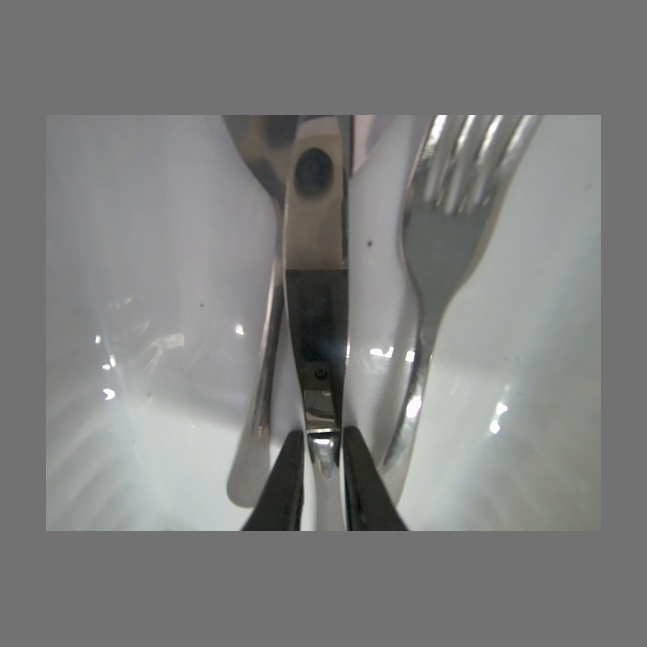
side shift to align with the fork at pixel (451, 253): 1.4 inches to the right
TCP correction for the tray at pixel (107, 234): 2.0 inches to the left / 2.9 inches up
